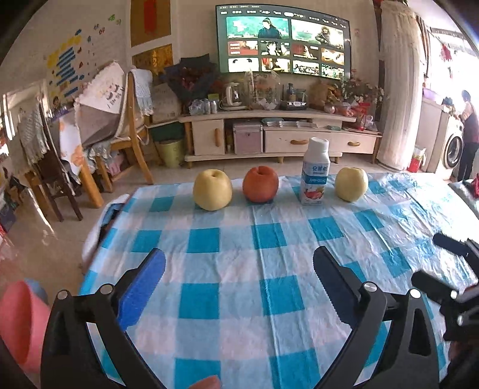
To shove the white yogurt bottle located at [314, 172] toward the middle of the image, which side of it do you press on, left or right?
Right
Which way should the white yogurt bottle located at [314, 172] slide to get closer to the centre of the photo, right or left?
Left
